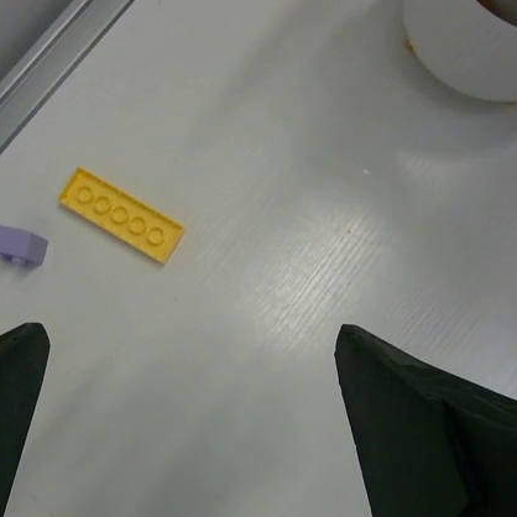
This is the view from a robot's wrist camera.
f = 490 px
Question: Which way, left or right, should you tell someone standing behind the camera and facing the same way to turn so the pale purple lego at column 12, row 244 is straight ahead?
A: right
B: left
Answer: B

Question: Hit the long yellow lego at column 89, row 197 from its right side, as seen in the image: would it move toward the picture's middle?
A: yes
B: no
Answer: B

